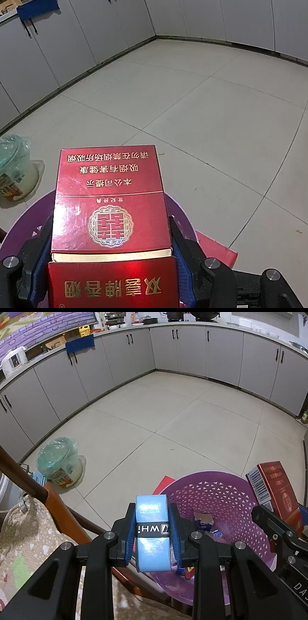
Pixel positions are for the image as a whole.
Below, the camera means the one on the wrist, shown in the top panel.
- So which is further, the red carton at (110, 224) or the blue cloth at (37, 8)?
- Between the red carton at (110, 224) and the blue cloth at (37, 8), the object deeper in the scene is the blue cloth.
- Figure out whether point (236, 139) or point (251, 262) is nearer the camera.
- Of the two, point (251, 262) and point (236, 139), the one nearest the camera is point (251, 262).
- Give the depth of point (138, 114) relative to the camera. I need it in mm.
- In this image, the depth of point (138, 114) is roughly 1072 millimeters.
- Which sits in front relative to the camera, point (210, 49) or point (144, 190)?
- Of point (210, 49) and point (144, 190), the camera is closer to point (144, 190).
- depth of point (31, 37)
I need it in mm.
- From the look of it, point (31, 37) is 1173 millimeters from the camera.
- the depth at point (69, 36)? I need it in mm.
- The camera sees point (69, 36) at a depth of 1377 millimeters.
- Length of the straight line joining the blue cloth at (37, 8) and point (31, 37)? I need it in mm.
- Taking depth into account, the blue cloth at (37, 8) and point (31, 37) are 227 millimeters apart.
